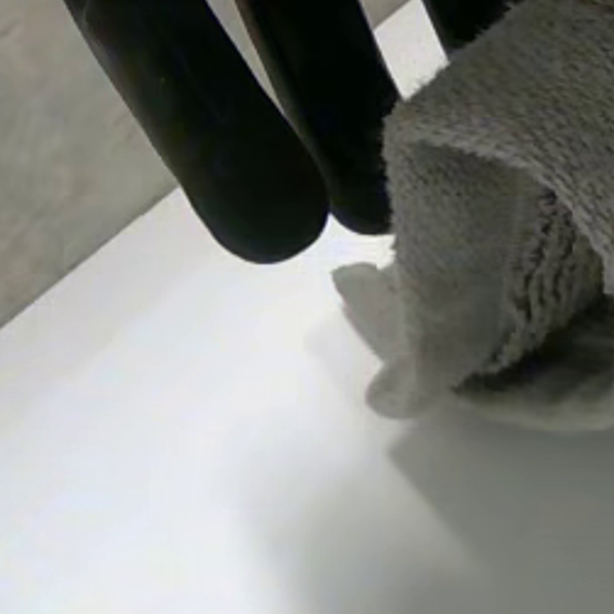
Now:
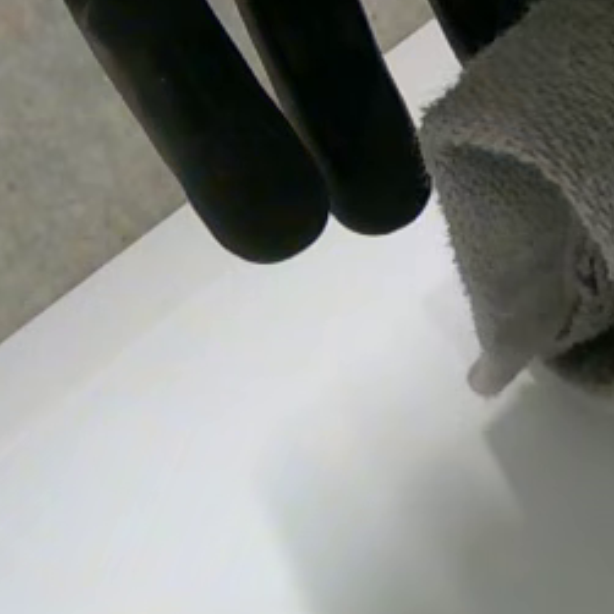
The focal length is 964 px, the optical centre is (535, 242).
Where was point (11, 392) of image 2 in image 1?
out of view
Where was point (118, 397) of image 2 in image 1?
out of view
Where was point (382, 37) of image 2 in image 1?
hidden
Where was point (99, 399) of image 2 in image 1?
out of view
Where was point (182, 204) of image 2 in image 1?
out of view
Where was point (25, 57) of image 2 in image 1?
out of view
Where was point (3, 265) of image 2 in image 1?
out of view
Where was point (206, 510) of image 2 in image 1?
out of view
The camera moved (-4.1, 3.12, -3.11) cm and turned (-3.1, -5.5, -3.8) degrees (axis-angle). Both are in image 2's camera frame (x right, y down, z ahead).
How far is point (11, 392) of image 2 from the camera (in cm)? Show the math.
Same point in image 1: out of view, so can't triangulate
Depth ~ 48.2 cm
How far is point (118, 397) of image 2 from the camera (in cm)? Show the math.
Same point in image 1: out of view, so can't triangulate
Depth ~ 41.0 cm
